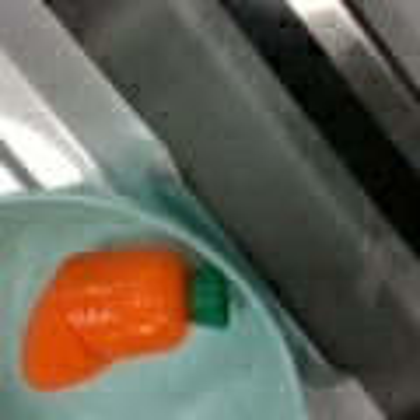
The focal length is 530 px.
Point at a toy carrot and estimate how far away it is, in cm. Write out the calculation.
Pixel: (113, 309)
Edge pixels: (96, 255), (135, 356)
Size in pixels = √((135 - 96)² + (356 - 255)²) = 108 px
Real size ≈ 3.3 cm
Depth = focal length × real size / size in pixels = 530 × 3.3 / 108 = 16.2 cm
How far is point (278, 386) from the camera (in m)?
0.163
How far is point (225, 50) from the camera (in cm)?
17.5
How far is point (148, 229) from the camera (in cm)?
17.5
